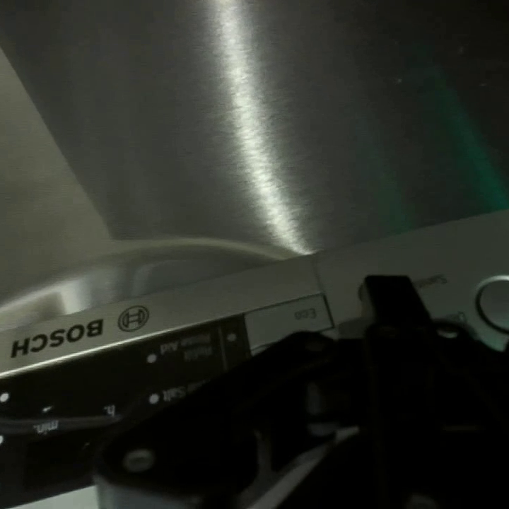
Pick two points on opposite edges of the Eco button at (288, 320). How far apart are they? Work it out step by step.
True size ≈ 2.8 cm
Edges: (247, 334), (326, 308)
Apparent size = sqrt((326 - 247)^2 + (334 - 308)^2) = 83 px
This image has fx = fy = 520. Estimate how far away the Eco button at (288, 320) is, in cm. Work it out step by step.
Distance from the camera = focal length * true size / apparent size = 520 * 2.8 / 83 = 17.5 cm
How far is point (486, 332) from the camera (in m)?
0.163
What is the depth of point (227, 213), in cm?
25.2
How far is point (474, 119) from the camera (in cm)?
27.5
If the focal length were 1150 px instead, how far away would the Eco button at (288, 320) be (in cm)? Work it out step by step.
Distance from the camera = focal length * true size / apparent size = 1150 * 2.8 / 83 = 38.8 cm
